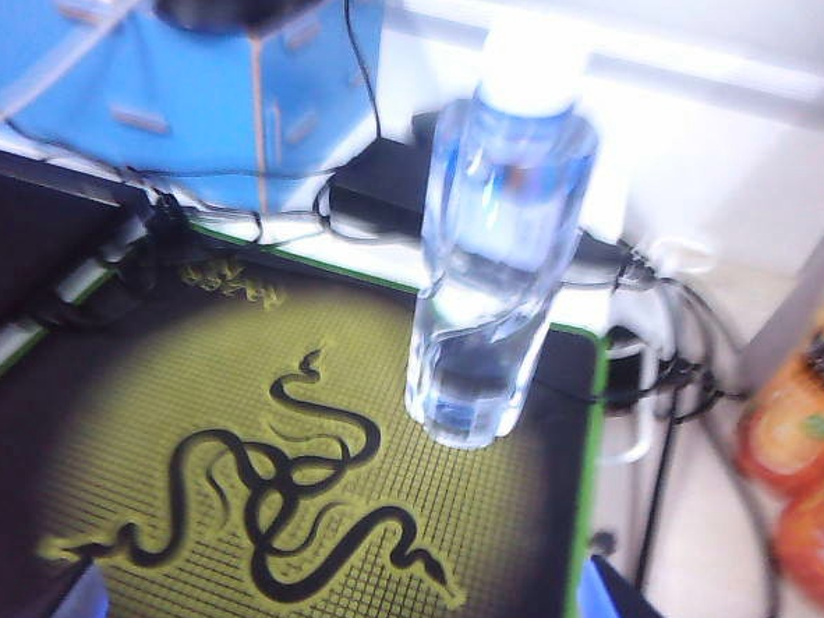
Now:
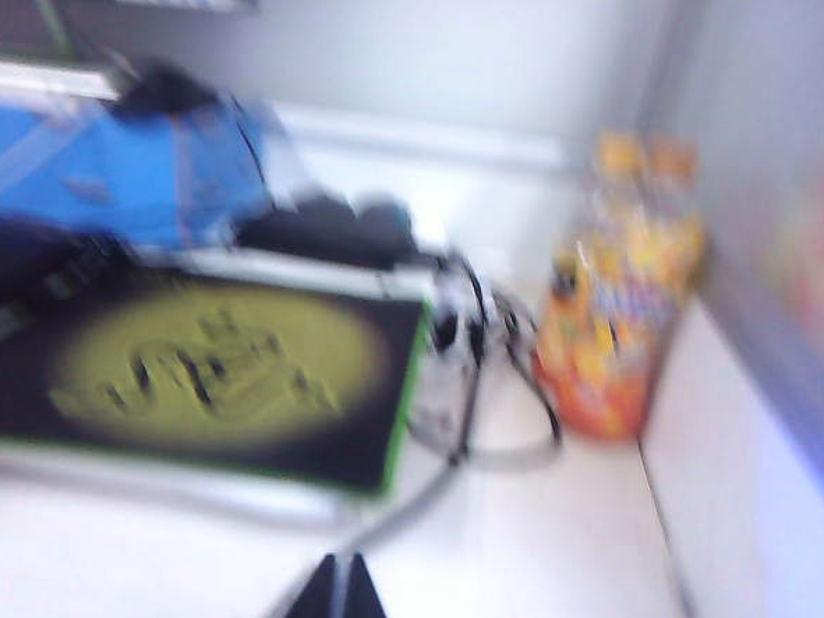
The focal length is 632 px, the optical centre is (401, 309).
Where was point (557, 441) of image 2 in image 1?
[773, 593]
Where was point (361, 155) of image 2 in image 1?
hidden
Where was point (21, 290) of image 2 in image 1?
[36, 304]
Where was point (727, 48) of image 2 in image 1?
out of view
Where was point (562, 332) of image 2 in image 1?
[810, 428]
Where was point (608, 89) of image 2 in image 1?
out of view
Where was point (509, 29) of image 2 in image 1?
out of view
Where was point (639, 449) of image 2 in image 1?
out of view
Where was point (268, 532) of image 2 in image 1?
out of view
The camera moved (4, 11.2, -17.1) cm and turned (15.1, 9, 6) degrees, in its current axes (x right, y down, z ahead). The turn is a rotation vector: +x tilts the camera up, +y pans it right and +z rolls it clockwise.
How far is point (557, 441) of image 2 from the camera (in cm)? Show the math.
Same point in image 1: (773, 593)
Lens distortion: small
Corrected for the turn = (773, 593) rotated by (-15.1, -9, -6) degrees = (733, 746)
Shift in y = 746 - 441 = 305 px
Pixels from centre = 746 - 309 = 437 px
Depth = (focal length * move down - pixels from centre * move ahead) / shift = (632 * 11.2 - 437 * (-17.1)) / 305 = (7078.4 - (-7472.7)) / 305 = 14551.1 / 305 = 47.7 cm
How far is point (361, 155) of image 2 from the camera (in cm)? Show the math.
Same point in image 1: hidden, so can't triangulate
Depth ~ 72.0 cm
